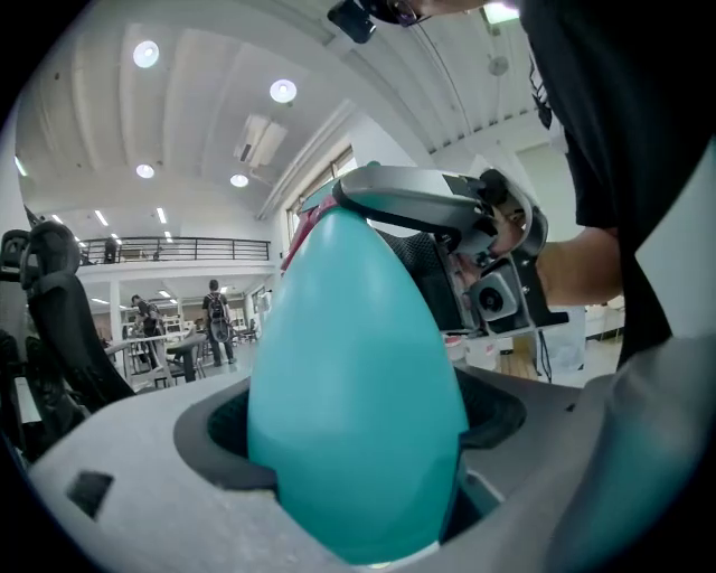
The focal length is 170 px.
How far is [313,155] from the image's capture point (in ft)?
11.84

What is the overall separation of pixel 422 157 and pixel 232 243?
537.5cm

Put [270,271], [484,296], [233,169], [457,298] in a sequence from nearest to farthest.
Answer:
[484,296] < [457,298] < [233,169] < [270,271]

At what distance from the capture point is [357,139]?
2853 millimetres

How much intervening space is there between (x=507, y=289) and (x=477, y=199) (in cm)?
5.9

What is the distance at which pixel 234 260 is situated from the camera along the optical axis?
14.650ft

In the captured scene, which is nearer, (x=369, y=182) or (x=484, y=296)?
(x=369, y=182)

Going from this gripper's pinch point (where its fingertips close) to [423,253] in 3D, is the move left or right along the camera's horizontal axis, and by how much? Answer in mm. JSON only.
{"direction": "right", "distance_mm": 51}

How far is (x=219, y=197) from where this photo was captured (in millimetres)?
4002

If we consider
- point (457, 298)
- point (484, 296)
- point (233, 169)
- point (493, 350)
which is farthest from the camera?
point (233, 169)

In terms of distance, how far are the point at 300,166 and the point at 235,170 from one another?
2021mm

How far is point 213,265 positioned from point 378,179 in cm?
568.9

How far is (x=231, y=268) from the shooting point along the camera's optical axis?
4366 millimetres

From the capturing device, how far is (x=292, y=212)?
508.6cm

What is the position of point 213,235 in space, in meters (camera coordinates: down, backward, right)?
(-1.499, -3.949, -4.230)

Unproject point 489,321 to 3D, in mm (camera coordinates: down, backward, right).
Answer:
(27, -108, 101)

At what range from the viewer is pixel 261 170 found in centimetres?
393.3

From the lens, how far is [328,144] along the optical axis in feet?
10.90

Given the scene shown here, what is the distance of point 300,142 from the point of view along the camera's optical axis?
11.338 feet

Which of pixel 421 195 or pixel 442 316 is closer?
pixel 421 195

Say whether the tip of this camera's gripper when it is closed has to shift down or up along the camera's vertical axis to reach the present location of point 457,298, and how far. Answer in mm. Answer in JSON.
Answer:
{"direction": "up", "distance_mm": 44}

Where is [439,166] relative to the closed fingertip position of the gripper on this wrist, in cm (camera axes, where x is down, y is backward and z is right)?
(-175.6, -183.8, 114.3)

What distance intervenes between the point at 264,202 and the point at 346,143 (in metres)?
3.41

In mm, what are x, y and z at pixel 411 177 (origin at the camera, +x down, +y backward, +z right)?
(-60, -81, 29)

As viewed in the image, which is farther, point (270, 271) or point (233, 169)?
point (270, 271)

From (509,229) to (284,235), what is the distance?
18.475 feet

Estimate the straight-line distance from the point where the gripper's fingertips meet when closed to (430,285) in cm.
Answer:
8.1
